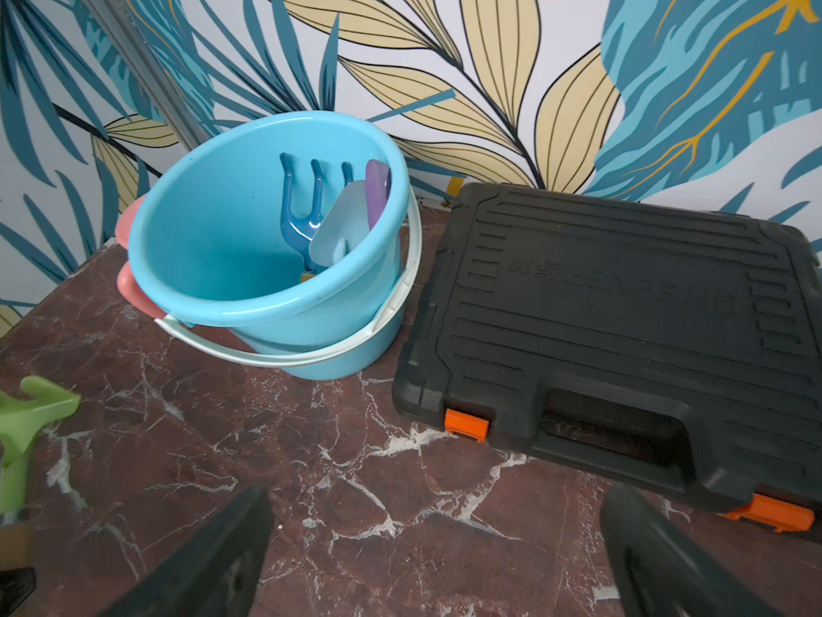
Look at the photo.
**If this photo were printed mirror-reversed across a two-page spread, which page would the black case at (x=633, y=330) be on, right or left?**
Left.

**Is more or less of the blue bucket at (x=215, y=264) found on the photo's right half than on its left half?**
Less.

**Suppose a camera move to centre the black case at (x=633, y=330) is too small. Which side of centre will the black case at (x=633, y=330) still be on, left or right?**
Right.

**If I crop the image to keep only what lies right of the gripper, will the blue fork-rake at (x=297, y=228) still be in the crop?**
No.

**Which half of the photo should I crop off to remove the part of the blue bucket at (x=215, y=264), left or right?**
Left.

